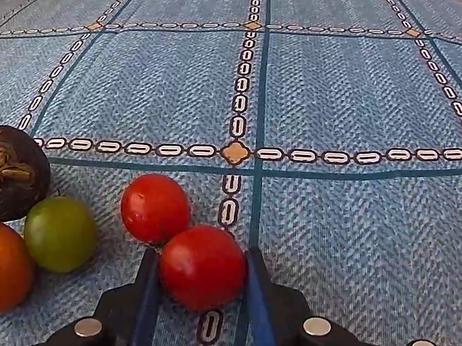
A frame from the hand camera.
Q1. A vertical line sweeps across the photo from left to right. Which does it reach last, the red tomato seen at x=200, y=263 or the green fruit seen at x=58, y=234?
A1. The red tomato

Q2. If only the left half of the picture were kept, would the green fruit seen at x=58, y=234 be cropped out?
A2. No

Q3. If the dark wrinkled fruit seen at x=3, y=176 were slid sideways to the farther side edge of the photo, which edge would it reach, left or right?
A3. Right

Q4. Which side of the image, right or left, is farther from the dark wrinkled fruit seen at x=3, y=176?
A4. Right

